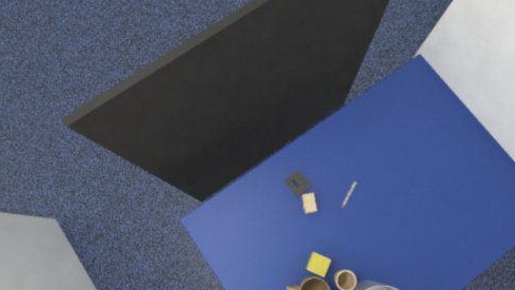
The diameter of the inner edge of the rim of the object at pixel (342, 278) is 4.4 cm.
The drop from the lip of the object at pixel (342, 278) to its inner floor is 7.0 cm.
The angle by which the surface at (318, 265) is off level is 0 deg.
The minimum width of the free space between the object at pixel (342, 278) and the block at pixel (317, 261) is 2.6 cm.
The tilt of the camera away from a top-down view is 17 deg.
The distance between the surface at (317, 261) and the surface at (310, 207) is 14.4 cm.
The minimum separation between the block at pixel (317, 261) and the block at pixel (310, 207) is 10.8 cm.
